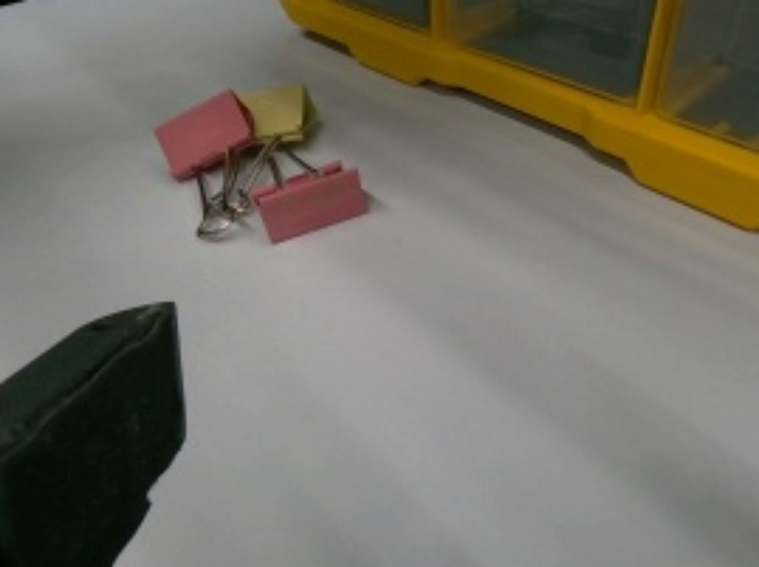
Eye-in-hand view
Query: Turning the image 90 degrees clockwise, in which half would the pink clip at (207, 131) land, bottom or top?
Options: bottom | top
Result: top
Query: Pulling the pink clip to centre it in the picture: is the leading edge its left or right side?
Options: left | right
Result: right
